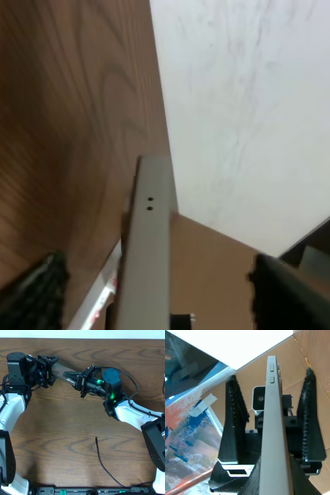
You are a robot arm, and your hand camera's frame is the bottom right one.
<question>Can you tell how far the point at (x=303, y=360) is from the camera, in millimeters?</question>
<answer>Roughly 697 mm.</answer>
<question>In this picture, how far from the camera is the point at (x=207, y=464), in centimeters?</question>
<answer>Maybe 88.3 cm.</answer>
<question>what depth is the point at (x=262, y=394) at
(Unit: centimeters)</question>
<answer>Approximately 21.9 cm.</answer>
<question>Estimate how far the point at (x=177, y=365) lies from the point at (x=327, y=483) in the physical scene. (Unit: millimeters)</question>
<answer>~940 mm</answer>
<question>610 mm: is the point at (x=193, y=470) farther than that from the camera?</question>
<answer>yes</answer>
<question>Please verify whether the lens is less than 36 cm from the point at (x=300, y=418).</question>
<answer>yes</answer>
